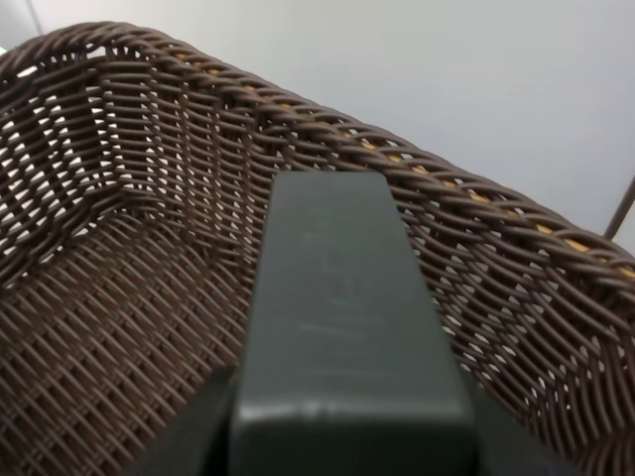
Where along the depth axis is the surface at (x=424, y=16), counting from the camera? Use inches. 12.3
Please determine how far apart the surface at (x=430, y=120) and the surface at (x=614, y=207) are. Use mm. 113
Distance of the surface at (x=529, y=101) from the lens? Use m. 0.316
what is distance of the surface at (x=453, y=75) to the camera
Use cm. 32.8
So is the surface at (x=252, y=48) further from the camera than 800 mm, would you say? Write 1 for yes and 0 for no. 0
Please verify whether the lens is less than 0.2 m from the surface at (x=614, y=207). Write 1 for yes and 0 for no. 0
